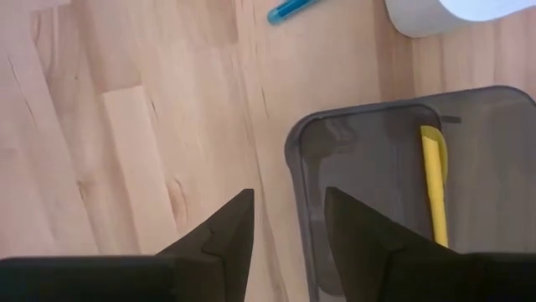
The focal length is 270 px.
1. hey, quick one: which side does the dark tray at x=377, y=169 need to scoot toward to be centred horizontally in the picture?
left
2. Can you tell me which way the gripper should slide sideways to avoid the yellow marker at x=435, y=184?
left
3. Is a 10 in forward movement of the gripper going to overshoot the dark tray at x=377, y=169 with the fingertips? Write 1 for yes and 0 for no.
1
